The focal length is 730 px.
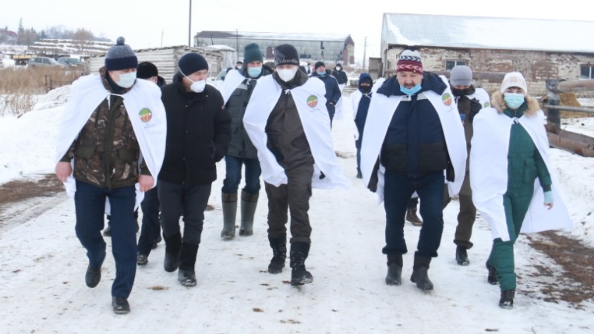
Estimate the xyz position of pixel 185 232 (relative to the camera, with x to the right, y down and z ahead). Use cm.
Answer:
(-94, 55, 615)

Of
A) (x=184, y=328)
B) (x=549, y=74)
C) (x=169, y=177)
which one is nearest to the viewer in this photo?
(x=184, y=328)

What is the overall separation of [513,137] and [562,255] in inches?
90.6

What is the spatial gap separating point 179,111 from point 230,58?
5163 centimetres

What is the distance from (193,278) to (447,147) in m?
2.37

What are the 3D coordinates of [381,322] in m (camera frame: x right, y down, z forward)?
(0.62, 1.13, 5.31)

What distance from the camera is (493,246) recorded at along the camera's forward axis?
5.94 m

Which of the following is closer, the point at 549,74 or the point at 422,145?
the point at 422,145

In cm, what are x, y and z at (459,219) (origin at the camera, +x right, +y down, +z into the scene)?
(156, 50, 703)

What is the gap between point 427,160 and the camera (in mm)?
5906

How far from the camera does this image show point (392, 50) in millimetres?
38656

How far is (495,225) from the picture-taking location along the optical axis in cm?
575

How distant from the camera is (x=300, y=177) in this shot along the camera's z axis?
246 inches

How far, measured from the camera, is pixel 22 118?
65.4ft

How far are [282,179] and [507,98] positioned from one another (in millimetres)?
1960

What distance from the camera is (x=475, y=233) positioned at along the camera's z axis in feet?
27.5

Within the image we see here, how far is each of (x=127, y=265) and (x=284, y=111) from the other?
1902 millimetres

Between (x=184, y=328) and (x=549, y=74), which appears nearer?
(x=184, y=328)

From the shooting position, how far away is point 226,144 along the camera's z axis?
6180mm

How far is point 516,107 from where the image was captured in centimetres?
576

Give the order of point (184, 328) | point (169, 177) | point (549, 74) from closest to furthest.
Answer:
point (184, 328)
point (169, 177)
point (549, 74)

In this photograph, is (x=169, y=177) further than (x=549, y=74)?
No

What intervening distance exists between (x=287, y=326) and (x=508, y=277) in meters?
1.79
